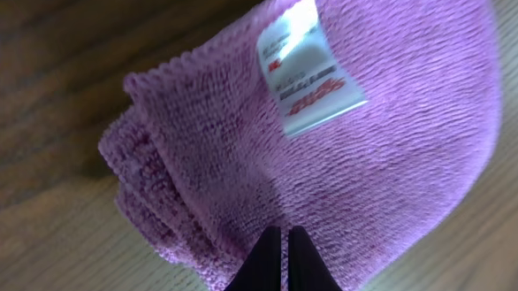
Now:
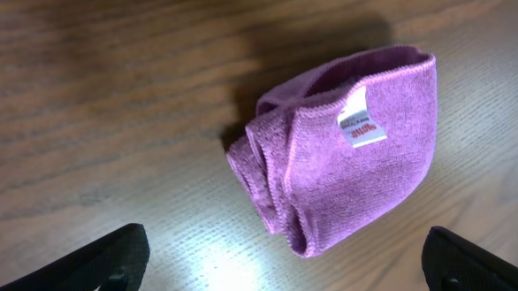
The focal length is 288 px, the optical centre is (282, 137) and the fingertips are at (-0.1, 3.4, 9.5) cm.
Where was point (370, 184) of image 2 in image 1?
[382, 191]
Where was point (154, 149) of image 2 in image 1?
[3, 215]
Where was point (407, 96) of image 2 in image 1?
[421, 5]
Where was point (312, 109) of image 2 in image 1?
[157, 71]
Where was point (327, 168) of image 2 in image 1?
[289, 174]
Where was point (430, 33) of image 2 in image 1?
out of view
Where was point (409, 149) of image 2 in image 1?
[450, 114]
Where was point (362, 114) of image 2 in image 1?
[319, 62]
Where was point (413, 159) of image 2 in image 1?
[461, 131]
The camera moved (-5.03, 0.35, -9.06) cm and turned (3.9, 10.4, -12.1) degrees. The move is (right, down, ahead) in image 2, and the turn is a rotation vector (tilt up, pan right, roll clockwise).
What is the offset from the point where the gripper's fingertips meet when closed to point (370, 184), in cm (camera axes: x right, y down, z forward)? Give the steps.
Match in image 1: (382, 191)
Lens distortion: small
With the camera's turn undone = (382, 191) rotated by (-3.9, -10.4, 12.1) degrees = (313, 223)
Shift in x = 313 - 370 = -57 px
Pixels from centre = 313 - 282 = 31 px
Depth = (focal length * move right - pixels from centre * move ahead) / shift = (288 * (-5.03) - 31 * (-9.06)) / (-57) = (-1448.64 - (-280.86)) / (-57) = -1167.78 / (-57) = 20.5 cm
Right of the camera = (x - centre x) * depth / focal length = (370 - 282) * 20.5 / 288 = 6.3 cm
Down from the camera = (y - centre y) * depth / focal length = (184 - 137) * 20.5 / 288 = 3.3 cm
Offset = (right, down, depth) - fingertips = (6.3, 3.3, 20.5) - (-0.1, 3.4, 9.5) = (6.4, -0.1, 11.0) cm
Would the fingertips close on that exact spot? no
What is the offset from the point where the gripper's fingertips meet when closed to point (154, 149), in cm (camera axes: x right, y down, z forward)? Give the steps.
Match in image 1: (3, 215)
Lens distortion: small
With the camera's turn undone = (3, 215) rotated by (-3.9, -10.4, 12.1) degrees = (-145, 175)
Shift in x = -145 - 154 = -299 px
Pixels from centre = -145 - 282 = -427 px
Depth = (focal length * move right - pixels from centre * move ahead) / shift = (288 * (-5.03) - (-427) * (-9.06)) / (-299) = (-1448.64 - 3868.62) / (-299) = -5317.26 / (-299) = 17.8 cm
Right of the camera = (x - centre x) * depth / focal length = (154 - 282) * 17.8 / 288 = -7.9 cm
Down from the camera = (y - centre y) * depth / focal length = (149 - 137) * 17.8 / 288 = 0.7 cm
Offset = (right, down, depth) - fingertips = (-7.9, 0.7, 17.8) - (-0.1, 3.4, 9.5) = (-7.8, -2.7, 8.3) cm
Would the fingertips close on that exact spot? no
